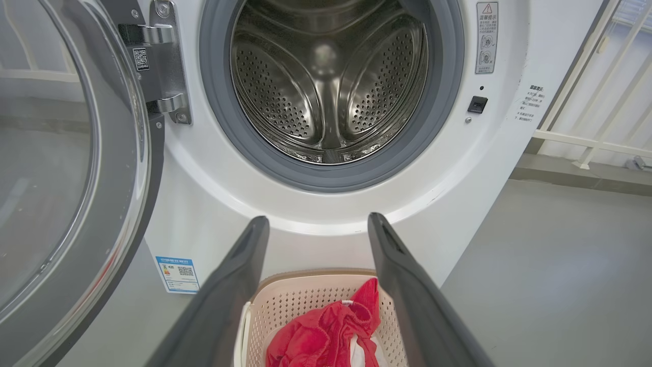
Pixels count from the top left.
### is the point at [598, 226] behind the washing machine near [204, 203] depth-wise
Yes

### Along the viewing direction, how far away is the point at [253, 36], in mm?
504 mm from the camera.

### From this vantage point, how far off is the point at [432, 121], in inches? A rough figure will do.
That's 13 in.

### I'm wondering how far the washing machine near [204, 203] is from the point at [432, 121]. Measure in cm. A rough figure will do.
I get 34 cm.

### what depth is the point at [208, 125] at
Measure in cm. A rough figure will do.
About 31 cm.

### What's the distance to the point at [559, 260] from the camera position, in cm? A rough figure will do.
Somewhere near 71 cm.

